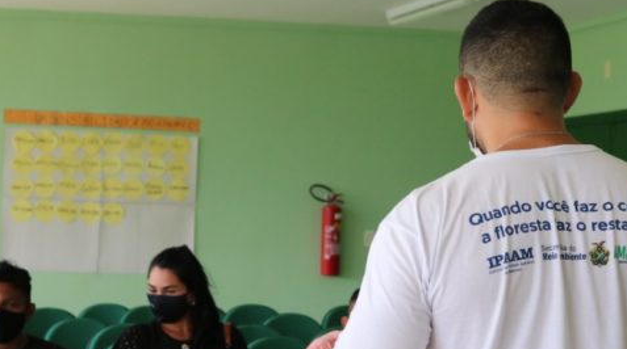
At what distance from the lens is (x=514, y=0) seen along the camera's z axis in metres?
1.57

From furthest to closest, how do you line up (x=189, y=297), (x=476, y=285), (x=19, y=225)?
(x=19, y=225)
(x=189, y=297)
(x=476, y=285)

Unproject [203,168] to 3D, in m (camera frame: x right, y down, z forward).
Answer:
(-0.86, -0.05, 9.08)

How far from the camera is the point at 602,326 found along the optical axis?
4.76 ft

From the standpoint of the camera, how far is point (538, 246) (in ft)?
4.68

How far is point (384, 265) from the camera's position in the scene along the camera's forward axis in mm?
1426

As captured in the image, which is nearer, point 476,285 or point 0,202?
point 476,285

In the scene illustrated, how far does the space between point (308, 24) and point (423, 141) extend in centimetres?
137

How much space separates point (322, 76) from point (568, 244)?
799cm

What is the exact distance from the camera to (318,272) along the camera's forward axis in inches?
366

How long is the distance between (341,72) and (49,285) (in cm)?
284

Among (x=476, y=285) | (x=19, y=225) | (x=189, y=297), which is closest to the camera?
(x=476, y=285)

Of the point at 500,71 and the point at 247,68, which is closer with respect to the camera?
the point at 500,71

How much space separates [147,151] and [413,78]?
2280mm

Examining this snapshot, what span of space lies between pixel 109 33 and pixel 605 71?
12.4 feet

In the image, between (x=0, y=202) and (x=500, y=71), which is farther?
(x=0, y=202)

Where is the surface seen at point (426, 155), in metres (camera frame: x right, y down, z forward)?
(0.94, -0.16, 9.65)

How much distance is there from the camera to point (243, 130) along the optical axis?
9194mm

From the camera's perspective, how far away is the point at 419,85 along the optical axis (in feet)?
31.6

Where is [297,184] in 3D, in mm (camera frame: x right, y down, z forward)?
(-126, 79, 9293)

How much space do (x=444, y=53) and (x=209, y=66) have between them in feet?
6.53

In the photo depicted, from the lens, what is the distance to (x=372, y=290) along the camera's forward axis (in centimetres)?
144

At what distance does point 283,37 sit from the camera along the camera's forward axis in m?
9.31
